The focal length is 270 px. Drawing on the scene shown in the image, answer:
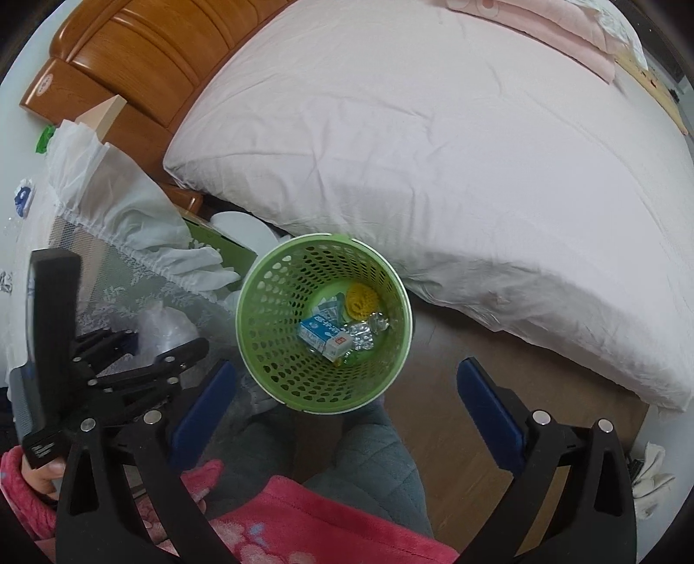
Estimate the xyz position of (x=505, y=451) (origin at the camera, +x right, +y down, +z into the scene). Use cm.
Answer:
(5.2, 5.4, 6.4)

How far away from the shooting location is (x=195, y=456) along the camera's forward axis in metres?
0.066

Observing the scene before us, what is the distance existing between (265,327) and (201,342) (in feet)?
0.905

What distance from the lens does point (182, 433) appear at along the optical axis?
0.061m

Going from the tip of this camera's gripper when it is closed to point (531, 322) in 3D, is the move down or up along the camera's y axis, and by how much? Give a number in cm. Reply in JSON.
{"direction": "down", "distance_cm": 3.5}

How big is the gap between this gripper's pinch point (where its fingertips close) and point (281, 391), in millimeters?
300

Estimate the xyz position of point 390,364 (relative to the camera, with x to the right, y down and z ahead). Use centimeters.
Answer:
(6.5, 11.5, 37.8)

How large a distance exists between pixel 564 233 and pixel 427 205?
254 millimetres

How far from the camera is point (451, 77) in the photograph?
420 mm

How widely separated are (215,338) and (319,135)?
1.420 feet

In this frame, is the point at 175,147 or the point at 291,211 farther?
the point at 175,147

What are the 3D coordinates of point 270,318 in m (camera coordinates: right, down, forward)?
(-0.140, 0.059, 0.480)

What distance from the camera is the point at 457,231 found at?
37.9 cm

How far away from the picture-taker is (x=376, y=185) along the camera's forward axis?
1.347 feet

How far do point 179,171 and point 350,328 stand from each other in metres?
0.587

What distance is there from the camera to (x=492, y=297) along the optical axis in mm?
426

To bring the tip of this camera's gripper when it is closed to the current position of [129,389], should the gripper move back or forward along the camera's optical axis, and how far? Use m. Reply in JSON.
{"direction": "back", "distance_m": 0.018}

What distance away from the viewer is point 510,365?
0.786m

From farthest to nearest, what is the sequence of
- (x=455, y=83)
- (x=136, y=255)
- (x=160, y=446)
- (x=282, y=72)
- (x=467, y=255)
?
(x=282, y=72) → (x=455, y=83) → (x=467, y=255) → (x=136, y=255) → (x=160, y=446)

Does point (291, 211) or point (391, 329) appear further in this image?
point (391, 329)

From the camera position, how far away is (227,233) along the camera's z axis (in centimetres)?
55.1

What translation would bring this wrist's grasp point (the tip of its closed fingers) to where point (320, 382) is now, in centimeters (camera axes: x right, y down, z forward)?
(-4.8, 14.1, 34.2)

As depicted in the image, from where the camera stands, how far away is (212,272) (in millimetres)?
367

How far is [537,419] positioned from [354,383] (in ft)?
1.316

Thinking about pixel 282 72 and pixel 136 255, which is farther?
pixel 282 72

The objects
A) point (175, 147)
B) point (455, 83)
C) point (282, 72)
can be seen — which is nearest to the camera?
point (455, 83)

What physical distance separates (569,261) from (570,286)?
0.136 ft
